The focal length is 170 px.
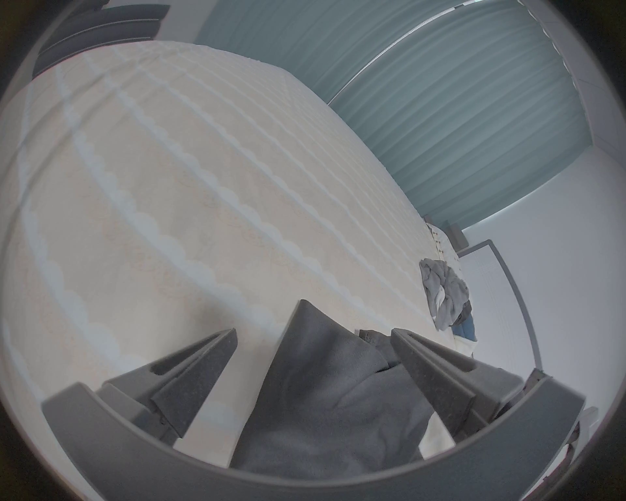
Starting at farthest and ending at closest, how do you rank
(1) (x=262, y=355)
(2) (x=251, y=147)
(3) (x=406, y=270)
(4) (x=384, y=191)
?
(4) (x=384, y=191), (3) (x=406, y=270), (2) (x=251, y=147), (1) (x=262, y=355)

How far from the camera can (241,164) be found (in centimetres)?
17.6

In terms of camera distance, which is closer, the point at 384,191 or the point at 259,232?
the point at 259,232

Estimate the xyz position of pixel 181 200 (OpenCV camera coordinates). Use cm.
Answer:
(-11.0, -4.2, 11.6)

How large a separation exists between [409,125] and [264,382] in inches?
61.20

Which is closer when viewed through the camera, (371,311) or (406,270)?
(371,311)

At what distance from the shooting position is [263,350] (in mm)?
114

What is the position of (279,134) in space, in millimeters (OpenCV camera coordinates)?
(-60, -210, 263)

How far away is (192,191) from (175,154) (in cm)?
5.2

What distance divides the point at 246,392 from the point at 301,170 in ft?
0.93

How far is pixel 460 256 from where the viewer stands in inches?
47.08

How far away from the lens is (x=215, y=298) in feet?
0.36

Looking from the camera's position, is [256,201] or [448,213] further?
[448,213]

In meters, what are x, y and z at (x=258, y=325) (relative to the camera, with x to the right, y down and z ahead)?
(-0.042, 0.057, 0.121)

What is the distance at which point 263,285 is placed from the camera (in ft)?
0.45

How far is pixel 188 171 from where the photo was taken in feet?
0.42

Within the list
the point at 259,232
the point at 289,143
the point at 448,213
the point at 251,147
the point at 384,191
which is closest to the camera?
the point at 259,232

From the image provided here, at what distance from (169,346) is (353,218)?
30.4 cm

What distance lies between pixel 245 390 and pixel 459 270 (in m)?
1.19

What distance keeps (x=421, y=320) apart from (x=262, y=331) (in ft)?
1.25

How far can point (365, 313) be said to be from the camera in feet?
0.69

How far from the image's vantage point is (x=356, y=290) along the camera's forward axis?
21.8 cm

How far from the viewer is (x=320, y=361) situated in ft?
0.42
